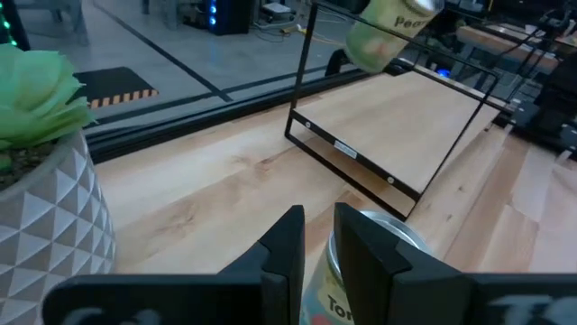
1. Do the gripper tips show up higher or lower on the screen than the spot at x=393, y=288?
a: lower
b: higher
b
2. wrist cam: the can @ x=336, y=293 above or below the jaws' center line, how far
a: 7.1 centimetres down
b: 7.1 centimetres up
a
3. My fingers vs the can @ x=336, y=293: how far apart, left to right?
1.6 centimetres to the right
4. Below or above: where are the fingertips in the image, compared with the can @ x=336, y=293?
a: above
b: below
a
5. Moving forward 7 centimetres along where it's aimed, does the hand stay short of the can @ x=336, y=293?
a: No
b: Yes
a
